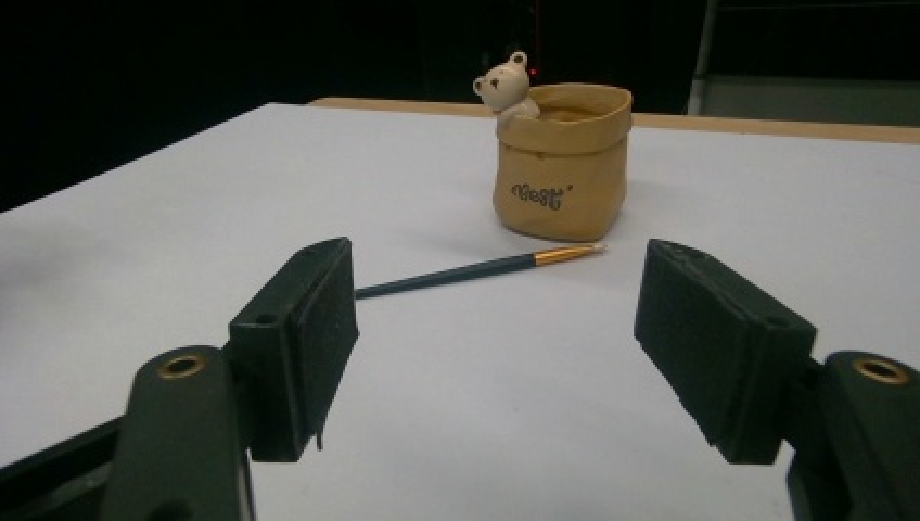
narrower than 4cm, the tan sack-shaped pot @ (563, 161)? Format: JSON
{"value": false}

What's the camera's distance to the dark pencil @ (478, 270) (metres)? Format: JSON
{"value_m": 0.274}

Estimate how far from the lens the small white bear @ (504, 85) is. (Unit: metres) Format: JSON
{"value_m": 0.257}

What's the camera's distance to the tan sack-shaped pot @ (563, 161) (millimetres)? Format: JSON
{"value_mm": 259}

